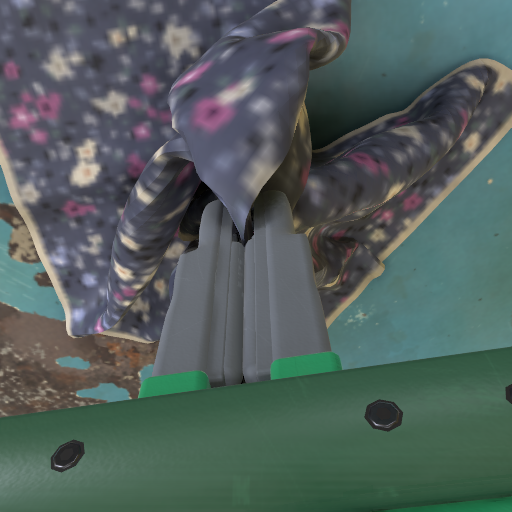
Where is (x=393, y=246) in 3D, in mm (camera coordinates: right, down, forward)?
(98, -7, 327)

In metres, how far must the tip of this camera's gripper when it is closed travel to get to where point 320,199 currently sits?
0.039

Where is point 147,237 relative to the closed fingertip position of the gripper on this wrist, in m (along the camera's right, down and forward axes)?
(-0.048, 0.000, 0.054)

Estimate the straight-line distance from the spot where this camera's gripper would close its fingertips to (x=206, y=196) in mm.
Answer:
76

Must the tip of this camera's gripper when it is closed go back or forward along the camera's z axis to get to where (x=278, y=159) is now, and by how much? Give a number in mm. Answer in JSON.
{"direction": "back", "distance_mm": 29}

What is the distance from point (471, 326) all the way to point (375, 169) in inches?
9.53

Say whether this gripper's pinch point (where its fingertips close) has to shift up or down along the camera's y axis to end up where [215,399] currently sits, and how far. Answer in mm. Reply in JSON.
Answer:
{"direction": "down", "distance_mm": 29}

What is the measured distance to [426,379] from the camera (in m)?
0.063

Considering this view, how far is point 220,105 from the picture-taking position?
0.134 metres

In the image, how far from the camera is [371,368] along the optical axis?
66 mm

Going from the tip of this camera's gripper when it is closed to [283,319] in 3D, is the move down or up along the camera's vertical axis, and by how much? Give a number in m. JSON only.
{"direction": "down", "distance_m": 0.021}

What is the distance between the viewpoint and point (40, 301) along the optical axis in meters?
0.326

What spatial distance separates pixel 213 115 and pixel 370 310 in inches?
10.35

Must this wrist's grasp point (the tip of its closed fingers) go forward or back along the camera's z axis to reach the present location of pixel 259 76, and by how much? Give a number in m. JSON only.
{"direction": "back", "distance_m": 0.019}

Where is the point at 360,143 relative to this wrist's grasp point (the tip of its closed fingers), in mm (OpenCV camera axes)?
(52, -47, 69)

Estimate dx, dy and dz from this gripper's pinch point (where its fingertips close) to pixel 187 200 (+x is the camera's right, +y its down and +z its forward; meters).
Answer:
(-0.028, -0.016, 0.044)

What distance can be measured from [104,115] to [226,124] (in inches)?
6.22

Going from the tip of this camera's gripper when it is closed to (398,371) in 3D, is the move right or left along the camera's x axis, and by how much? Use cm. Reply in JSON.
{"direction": "right", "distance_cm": 2.1}

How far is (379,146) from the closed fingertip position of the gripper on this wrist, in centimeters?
9.1

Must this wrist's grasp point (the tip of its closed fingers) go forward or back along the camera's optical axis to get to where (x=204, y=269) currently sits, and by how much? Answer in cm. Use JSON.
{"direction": "back", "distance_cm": 4.1}
